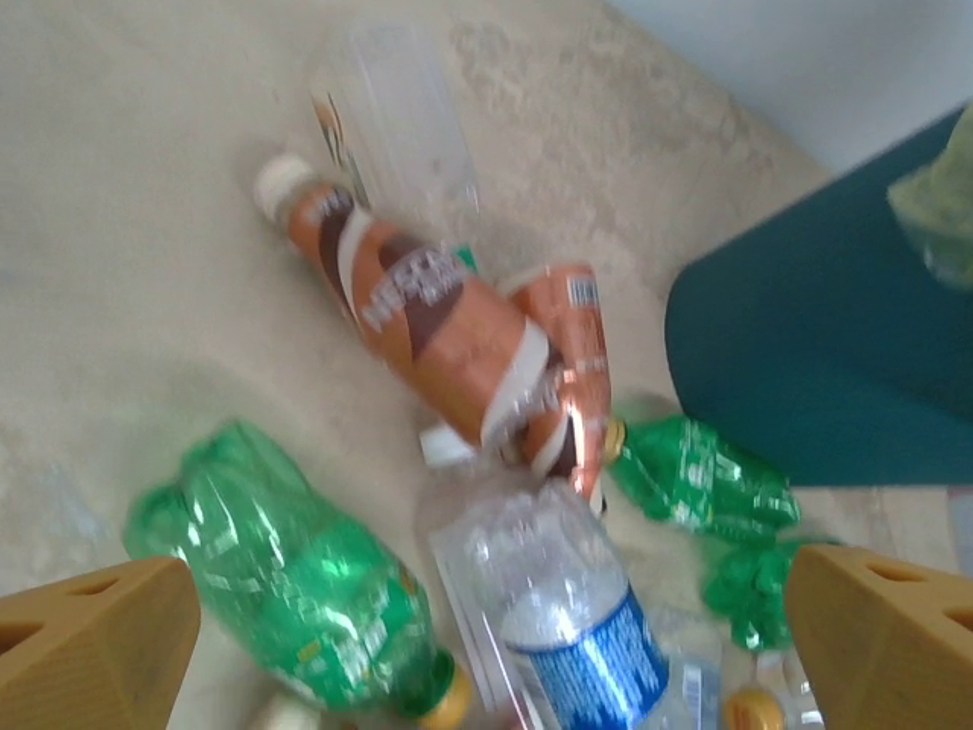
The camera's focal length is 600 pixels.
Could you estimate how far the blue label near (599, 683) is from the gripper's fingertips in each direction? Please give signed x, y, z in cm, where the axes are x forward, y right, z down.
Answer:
(12.4, 4.3, 8.5)
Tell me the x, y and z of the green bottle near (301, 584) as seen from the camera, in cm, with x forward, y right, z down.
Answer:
(20.7, -6.3, 7.8)
